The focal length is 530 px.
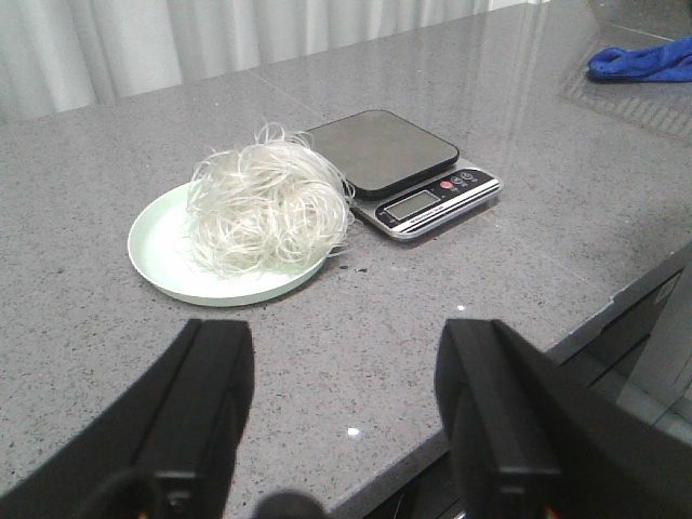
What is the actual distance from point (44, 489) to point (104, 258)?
0.438 metres

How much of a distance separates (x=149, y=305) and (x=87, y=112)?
0.409 m

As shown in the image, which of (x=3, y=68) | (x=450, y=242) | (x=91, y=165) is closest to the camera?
(x=450, y=242)

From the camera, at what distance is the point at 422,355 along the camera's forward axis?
382mm

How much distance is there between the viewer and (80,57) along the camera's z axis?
70.5 cm

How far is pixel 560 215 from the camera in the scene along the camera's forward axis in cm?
52.1

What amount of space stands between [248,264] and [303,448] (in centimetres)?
15.8

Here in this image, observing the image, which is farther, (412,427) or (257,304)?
(257,304)

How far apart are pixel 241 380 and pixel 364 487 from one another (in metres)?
0.239

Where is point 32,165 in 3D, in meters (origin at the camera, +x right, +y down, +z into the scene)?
(-0.351, -0.078, 0.597)

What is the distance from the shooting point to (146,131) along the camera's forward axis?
2.186 feet

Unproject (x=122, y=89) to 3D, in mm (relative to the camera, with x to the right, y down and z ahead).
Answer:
(-322, -210, 767)

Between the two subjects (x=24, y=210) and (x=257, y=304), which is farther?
(x=24, y=210)

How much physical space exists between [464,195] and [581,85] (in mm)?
400

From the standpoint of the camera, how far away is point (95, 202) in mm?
537

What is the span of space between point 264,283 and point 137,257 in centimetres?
10.9

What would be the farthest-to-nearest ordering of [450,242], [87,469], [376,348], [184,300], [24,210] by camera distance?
[24,210] → [450,242] → [184,300] → [376,348] → [87,469]

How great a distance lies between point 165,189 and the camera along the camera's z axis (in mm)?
557

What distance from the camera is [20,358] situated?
38.0cm

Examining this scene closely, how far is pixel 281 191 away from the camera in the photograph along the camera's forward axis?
0.439 meters

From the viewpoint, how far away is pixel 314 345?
1.275 ft

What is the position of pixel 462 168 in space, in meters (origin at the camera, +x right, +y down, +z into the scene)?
(0.119, -0.070, 0.549)

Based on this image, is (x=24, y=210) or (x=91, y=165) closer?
(x=24, y=210)
